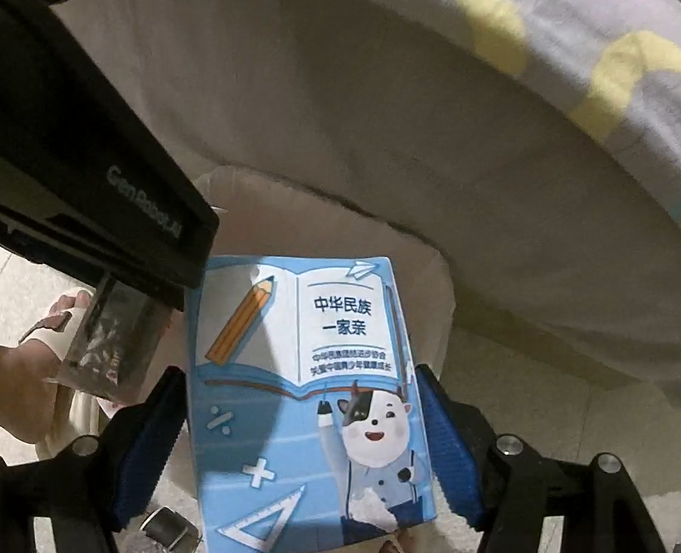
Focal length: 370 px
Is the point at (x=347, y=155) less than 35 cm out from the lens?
yes

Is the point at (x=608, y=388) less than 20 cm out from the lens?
no

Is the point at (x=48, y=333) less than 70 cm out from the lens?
yes

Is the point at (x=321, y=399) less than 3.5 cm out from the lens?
no

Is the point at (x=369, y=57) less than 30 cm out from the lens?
yes

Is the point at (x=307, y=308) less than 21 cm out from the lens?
yes

